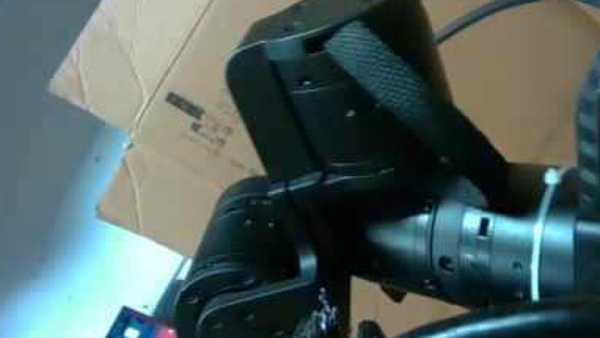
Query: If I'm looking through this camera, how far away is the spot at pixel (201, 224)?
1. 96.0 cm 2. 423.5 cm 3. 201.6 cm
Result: 1
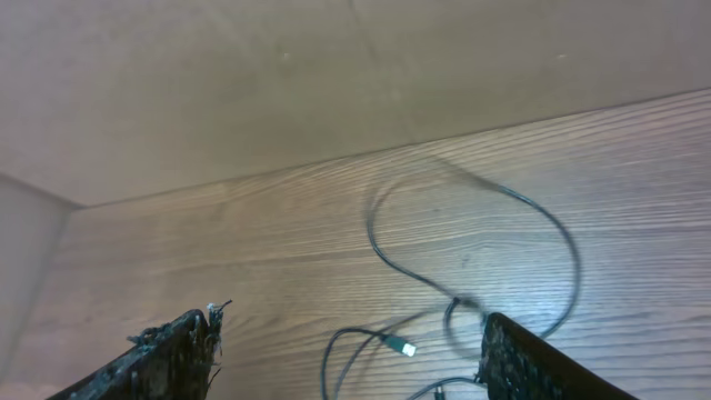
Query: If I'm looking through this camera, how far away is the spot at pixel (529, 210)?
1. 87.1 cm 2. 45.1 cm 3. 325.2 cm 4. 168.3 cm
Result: 2
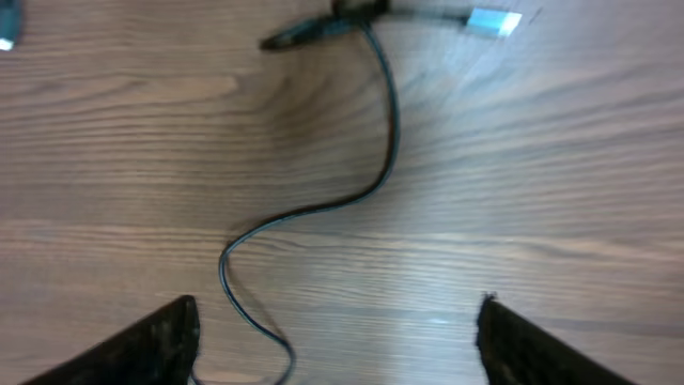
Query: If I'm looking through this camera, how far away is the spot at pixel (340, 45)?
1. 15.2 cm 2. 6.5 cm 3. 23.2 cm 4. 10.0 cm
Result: 3
